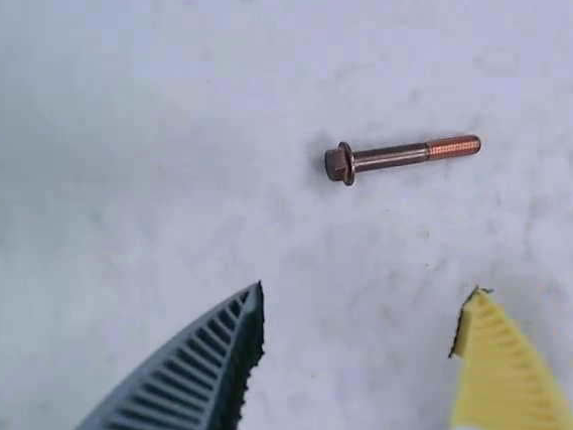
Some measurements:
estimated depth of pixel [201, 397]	8.8 centimetres.
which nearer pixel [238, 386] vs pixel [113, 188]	Pixel [238, 386].
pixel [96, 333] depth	21.2 centimetres.
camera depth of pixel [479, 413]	8.7 centimetres.
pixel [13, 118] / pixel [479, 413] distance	22.4 centimetres.
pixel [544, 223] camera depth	21.8 centimetres.
